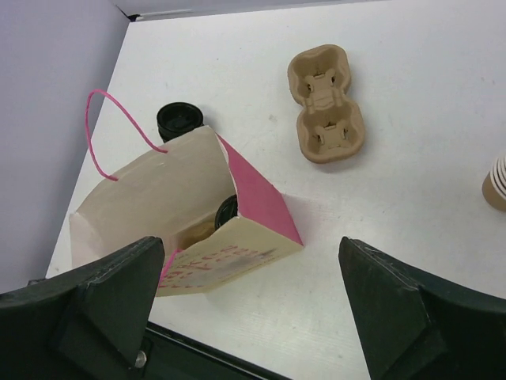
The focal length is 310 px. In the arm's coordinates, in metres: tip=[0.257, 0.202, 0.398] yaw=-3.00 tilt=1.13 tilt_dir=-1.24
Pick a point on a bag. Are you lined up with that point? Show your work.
Bag: pixel (168, 194)
Spot straight below the gripper: (335, 252)
Gap right in the image ≈ -0.211 m
Gap up in the image ≈ 0.077 m
Image right, in the arm's axes = (cos(yaw), sin(yaw)) = (cos(-3.00), sin(-3.00)) = (-0.990, -0.141)
Image up, in the arm's axes = (-sin(yaw), cos(yaw)) = (0.141, -0.990)
Move = gap right × image right + gap up × image up = -0.211 × (-0.990, -0.141) + 0.077 × (0.141, -0.990) = (0.220, -0.046) m
Goal = tip + move = (0.257, 0.202) + (0.220, -0.046) = (0.477, 0.156) m
Distance to move = √(0.220² + (-0.046)²) = 0.225 m
Lined up (within 0.02 m)? 0.225 ≥ 0.02, so no
